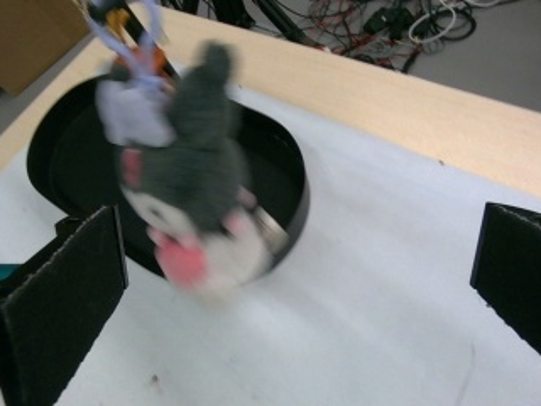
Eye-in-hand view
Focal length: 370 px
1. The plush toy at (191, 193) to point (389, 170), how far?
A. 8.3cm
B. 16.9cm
B
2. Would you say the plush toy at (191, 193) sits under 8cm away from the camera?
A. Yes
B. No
B
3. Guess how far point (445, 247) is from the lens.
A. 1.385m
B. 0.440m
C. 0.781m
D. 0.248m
D
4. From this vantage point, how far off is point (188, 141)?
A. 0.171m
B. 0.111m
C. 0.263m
A
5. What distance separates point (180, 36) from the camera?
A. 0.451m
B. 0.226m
A
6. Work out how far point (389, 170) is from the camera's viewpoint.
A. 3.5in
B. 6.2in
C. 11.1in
C
